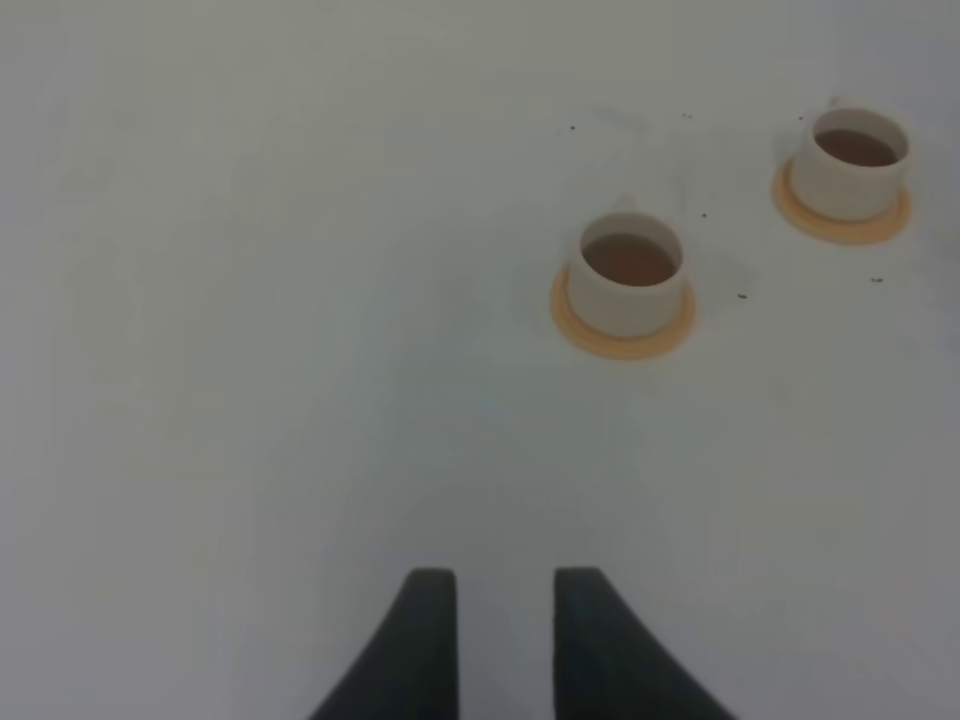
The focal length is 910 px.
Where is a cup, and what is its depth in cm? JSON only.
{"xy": [615, 308], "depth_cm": 37.6}
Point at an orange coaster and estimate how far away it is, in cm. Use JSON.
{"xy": [618, 348], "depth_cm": 39.1}
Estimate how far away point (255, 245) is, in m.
0.429
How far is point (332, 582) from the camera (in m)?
0.333
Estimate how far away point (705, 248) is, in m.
0.425
